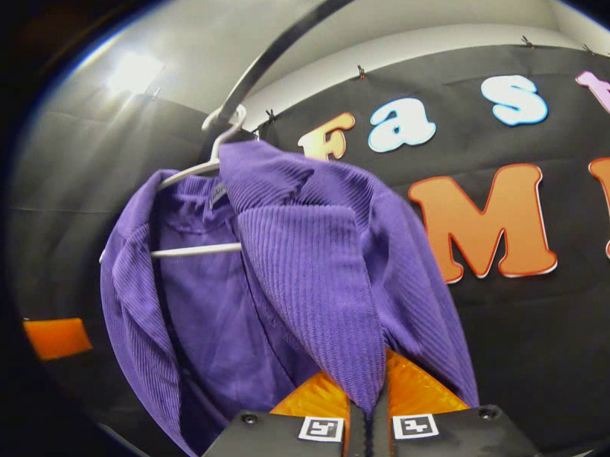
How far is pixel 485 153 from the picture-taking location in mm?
527

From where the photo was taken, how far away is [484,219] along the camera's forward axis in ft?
1.685

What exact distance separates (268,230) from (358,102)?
3.297ft

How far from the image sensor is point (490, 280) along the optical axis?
0.477 meters

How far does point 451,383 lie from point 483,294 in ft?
1.834

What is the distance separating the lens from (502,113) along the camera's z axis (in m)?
0.488

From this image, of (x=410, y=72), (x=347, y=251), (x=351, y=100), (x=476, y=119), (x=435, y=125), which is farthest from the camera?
(x=351, y=100)

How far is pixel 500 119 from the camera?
49.3cm

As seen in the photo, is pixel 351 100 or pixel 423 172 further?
pixel 351 100

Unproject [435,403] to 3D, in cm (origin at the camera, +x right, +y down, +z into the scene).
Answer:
(4.6, 7.9, 6.2)

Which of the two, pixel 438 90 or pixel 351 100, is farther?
pixel 351 100

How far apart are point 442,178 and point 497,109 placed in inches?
13.70

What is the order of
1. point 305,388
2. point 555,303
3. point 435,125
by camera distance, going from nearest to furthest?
1. point 305,388
2. point 555,303
3. point 435,125

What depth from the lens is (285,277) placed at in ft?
0.367

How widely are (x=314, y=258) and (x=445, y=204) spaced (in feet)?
2.050

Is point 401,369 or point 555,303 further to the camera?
point 555,303

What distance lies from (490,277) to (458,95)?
2.266 feet

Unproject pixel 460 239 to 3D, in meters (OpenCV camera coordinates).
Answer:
(0.411, 0.030, 0.555)

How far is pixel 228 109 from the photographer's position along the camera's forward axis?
261 mm

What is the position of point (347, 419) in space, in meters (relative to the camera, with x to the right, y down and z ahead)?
(0.010, 0.081, 0.064)

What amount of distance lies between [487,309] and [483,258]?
16.1 cm

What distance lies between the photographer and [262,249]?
0.118 metres

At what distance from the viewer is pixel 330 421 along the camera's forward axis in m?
0.061
